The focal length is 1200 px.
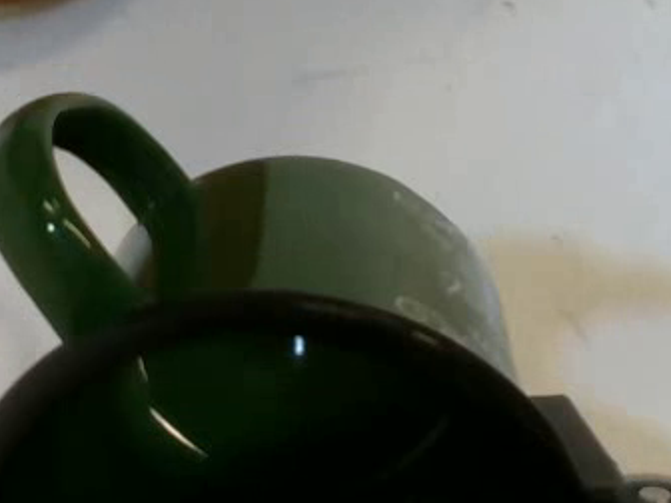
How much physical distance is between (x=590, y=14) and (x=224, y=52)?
10.5 centimetres

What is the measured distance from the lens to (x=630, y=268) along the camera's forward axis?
34.0cm

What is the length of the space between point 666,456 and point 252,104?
0.507 feet

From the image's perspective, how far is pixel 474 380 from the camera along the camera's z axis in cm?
14.9

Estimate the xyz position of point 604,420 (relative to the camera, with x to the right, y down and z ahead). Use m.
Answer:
(0.076, 0.048, 0.344)

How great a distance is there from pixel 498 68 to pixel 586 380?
0.092m

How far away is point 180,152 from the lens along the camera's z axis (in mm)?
358

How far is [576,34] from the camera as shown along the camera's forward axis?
0.339 meters

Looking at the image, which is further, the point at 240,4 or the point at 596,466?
the point at 240,4

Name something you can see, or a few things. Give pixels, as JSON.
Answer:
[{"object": "handle", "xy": [70, 214]}]

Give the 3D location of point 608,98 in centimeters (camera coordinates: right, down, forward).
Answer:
(7.6, -4.3, 33.9)

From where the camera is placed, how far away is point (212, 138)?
1.168 feet

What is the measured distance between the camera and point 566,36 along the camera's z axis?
0.339 meters

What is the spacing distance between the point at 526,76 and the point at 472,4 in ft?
0.084

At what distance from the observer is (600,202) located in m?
0.341

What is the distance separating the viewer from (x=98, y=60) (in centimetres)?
36.0
